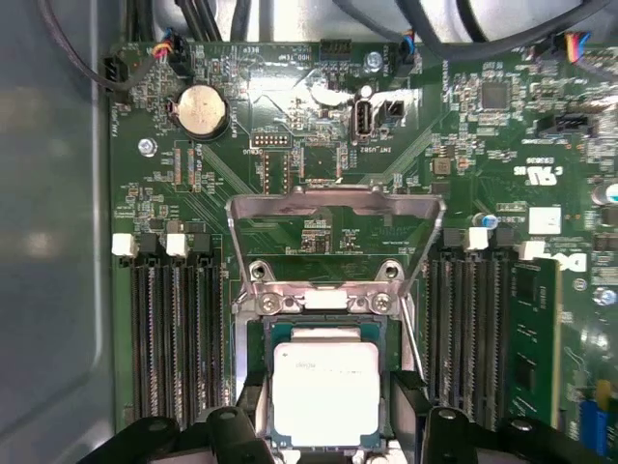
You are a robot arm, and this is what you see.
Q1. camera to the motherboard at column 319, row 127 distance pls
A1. Around 16 cm

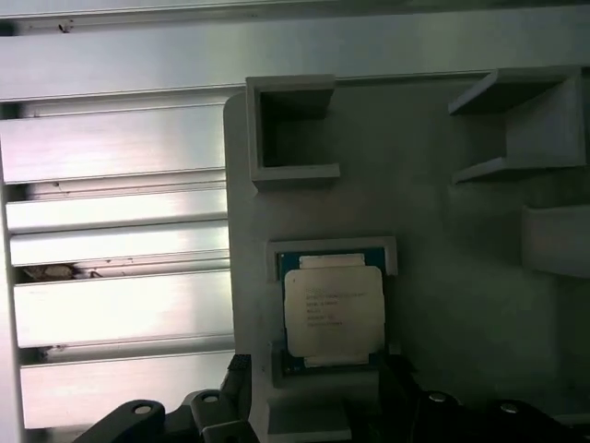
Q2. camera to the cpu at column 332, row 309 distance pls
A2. Around 16 cm

